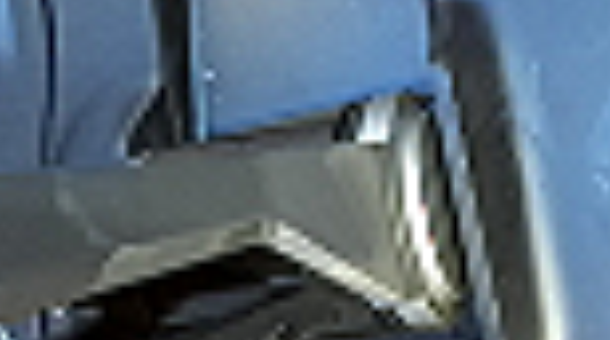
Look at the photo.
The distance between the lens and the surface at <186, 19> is 20.7 inches.
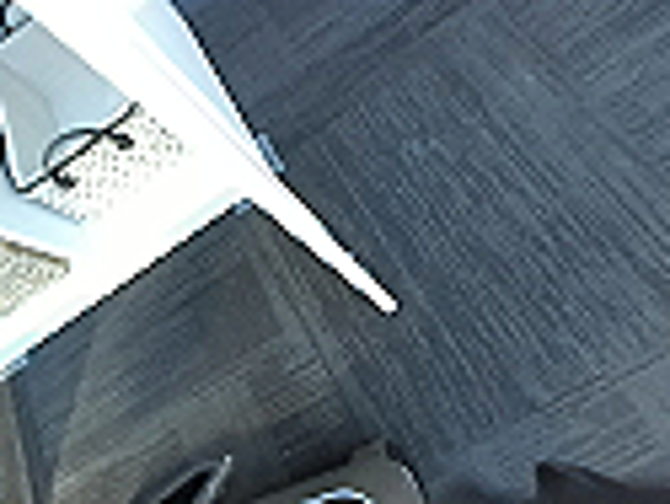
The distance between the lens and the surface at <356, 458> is 27.4 inches.
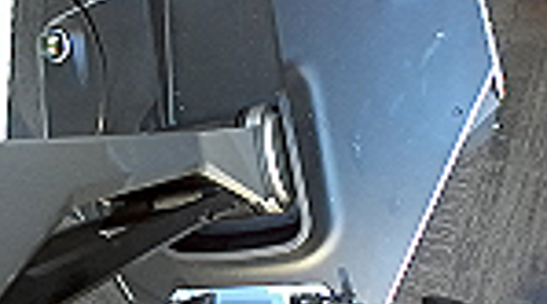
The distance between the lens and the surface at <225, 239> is 16.2 inches.
